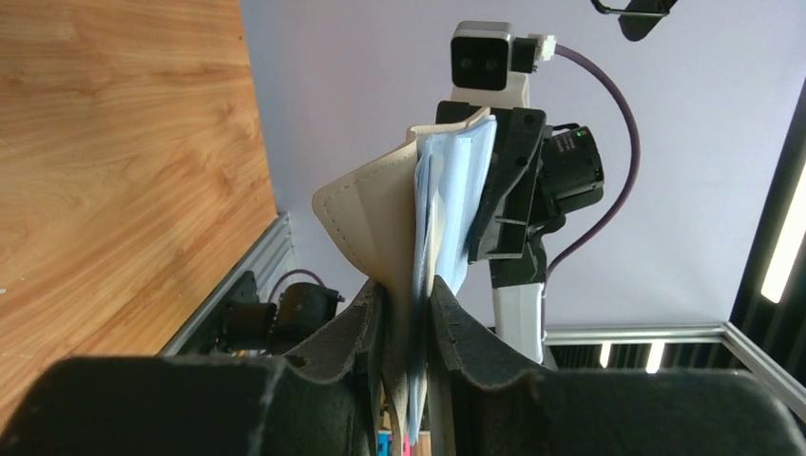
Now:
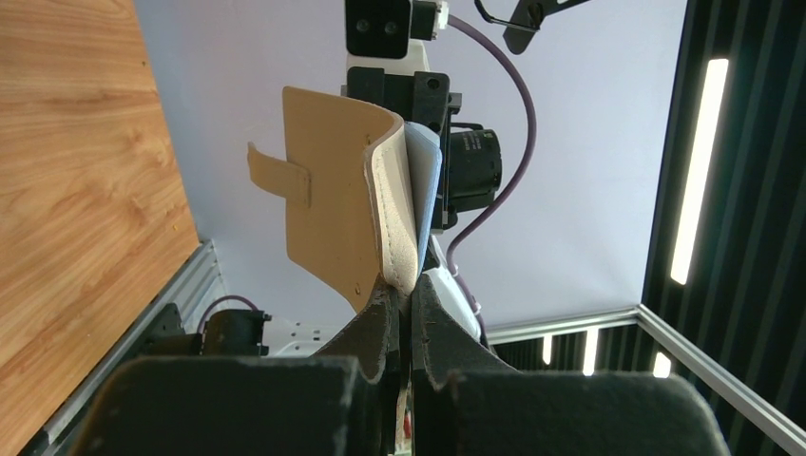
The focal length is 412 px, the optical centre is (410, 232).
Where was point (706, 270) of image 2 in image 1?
[803, 291]
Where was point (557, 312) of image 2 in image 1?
[624, 320]
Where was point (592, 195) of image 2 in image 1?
[686, 198]
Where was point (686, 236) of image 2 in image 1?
[786, 249]
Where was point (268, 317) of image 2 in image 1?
[342, 298]
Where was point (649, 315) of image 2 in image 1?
[736, 334]
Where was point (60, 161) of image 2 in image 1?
[165, 131]
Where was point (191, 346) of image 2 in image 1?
[266, 314]
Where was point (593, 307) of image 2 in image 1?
[668, 319]
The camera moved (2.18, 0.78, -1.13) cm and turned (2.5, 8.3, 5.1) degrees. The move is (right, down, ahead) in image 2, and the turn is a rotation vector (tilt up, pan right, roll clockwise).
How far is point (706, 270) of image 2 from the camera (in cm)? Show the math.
Same point in image 1: (803, 291)
Lens distortion: small
Corrected for the turn = (803, 291) rotated by (-2.5, -8.3, -5.1) degrees = (708, 273)
Disparity in y = 273 - 270 = 3 px, too small to triangulate
Depth ≈ 214.7 cm
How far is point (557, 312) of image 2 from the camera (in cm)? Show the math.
Same point in image 1: (624, 320)
Lens distortion: small
Corrected for the turn = (624, 320) rotated by (-2.5, -8.3, -5.1) degrees = (562, 317)
Disparity in x = 562 - 557 = 5 px, too small to triangulate
Depth ≈ 94.2 cm
